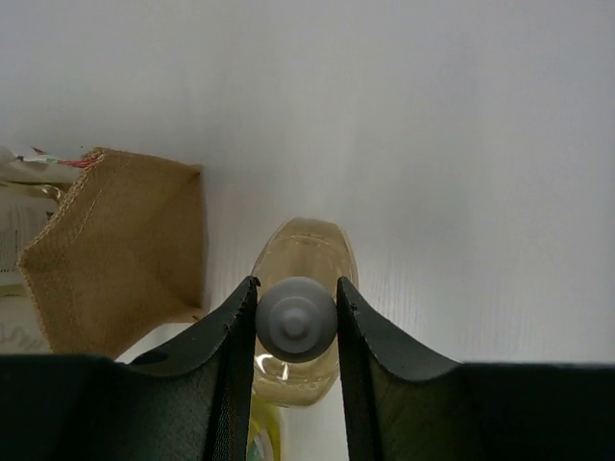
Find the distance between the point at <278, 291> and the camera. 12.6cm
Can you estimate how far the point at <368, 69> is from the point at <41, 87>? 29.6cm
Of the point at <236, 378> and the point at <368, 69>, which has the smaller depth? The point at <236, 378>
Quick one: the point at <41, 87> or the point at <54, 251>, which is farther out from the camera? The point at <41, 87>
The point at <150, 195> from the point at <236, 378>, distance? 19.1cm
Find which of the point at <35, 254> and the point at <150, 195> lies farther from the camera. The point at <150, 195>
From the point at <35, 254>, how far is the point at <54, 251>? 0.9cm
